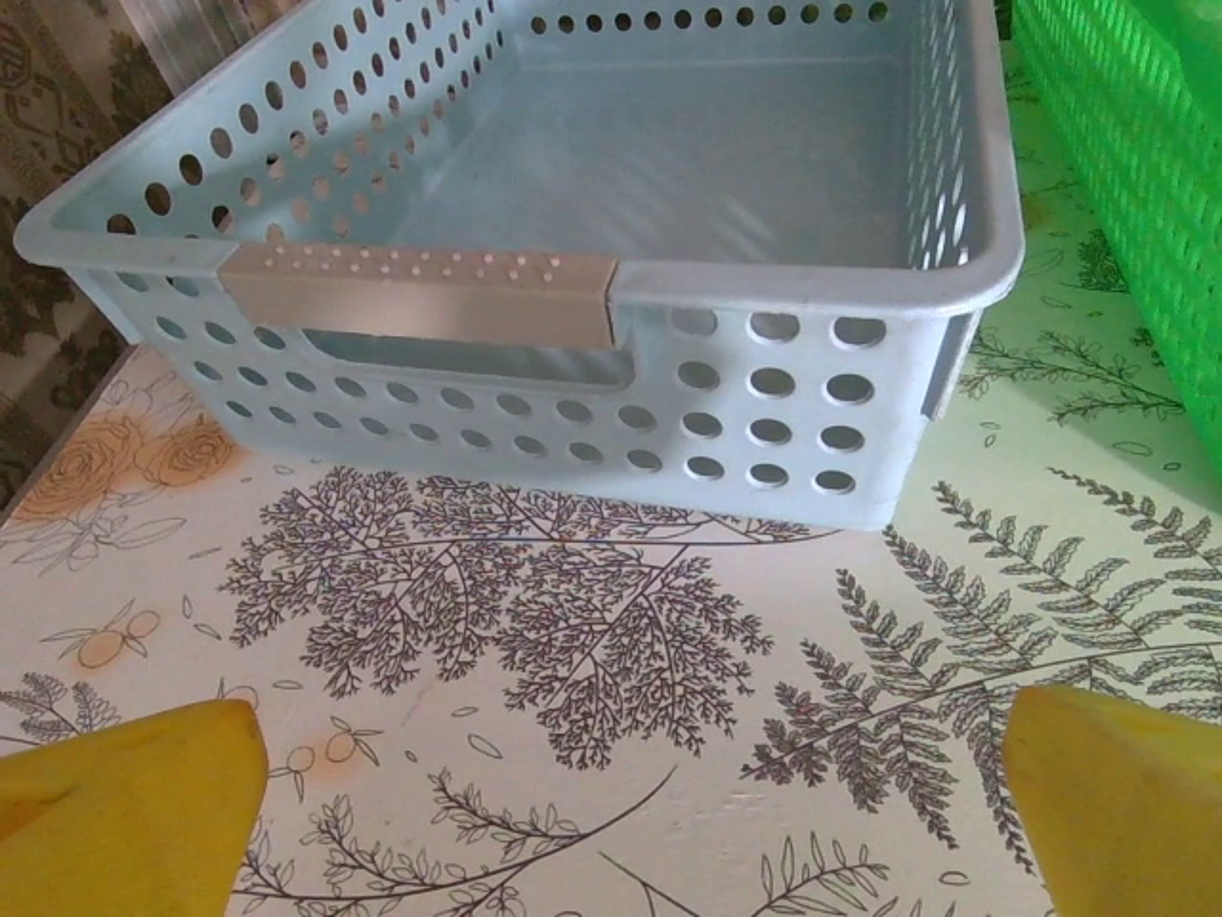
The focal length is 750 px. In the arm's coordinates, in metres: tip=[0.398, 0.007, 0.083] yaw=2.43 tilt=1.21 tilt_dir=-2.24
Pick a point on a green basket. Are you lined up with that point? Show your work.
Green basket: at (1127, 71)
Going straight down, the gripper lands at: (671, 874)
Offset right in the image ≈ 0.136 m
Offset up in the image ≈ 0.170 m
Image right, in the arm's axes = (cos(yaw), sin(yaw)) = (cos(2.43), sin(2.43)) = (-0.757, 0.653)
Image up, in the arm's axes = (-sin(yaw), cos(yaw)) = (-0.653, -0.757)
Move = offset right · image right + offset up · image up = 0.136 · (-0.757, 0.653) + 0.170 · (-0.653, -0.757) = (-0.214, -0.040) m
New position = tip + move = (0.398, 0.007) + (-0.214, -0.040) = (0.184, -0.033) m
Distance to move = √((-0.214)² + (-0.040)²) = 0.218 m
Lined up (within 0.02 m)? 0.218 ≥ 0.02, so no
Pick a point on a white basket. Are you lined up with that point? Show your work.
White basket: at (812, 243)
Going straight down, the gripper lands at: (671, 874)
Offset right in the image ≈ 0.059 m
Offset up in the image ≈ 0.190 m
Image right, in the arm's axes = (cos(yaw), sin(yaw)) = (cos(2.43), sin(2.43)) = (-0.757, 0.653)
Image up, in the arm's axes = (-sin(yaw), cos(yaw)) = (-0.653, -0.757)
Move = offset right · image right + offset up · image up = 0.059 · (-0.757, 0.653) + 0.190 · (-0.653, -0.757) = (-0.169, -0.105) m
New position = tip + move = (0.398, 0.007) + (-0.169, -0.105) = (0.229, -0.098) m
Distance to move = √((-0.169)² + (-0.105)²) = 0.199 m
Lined up (within 0.02 m)? 0.199 ≥ 0.02, so no
